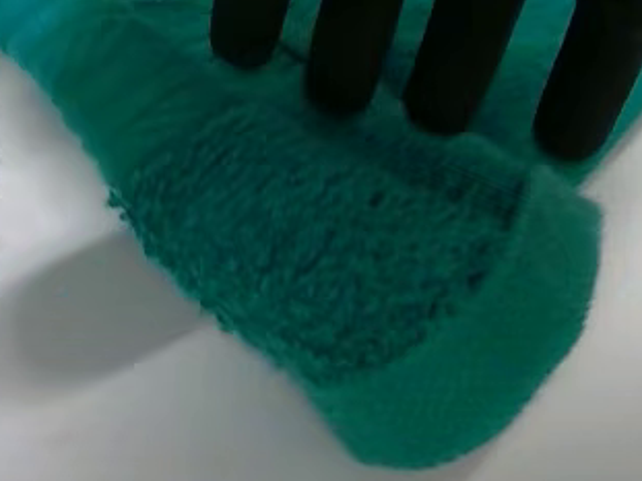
Need the camera-distance difference: the surface at x=638, y=219 minus the surface at x=25, y=263.
Answer:
2.0in
Compute the depth of the surface at x=304, y=463 in camera coordinates.
Answer:
5.7in
The surface at x=25, y=263 and the surface at x=638, y=219: distance?
Answer:
5.5in
Find the depth of the surface at x=147, y=428.
Answer:
5.6in
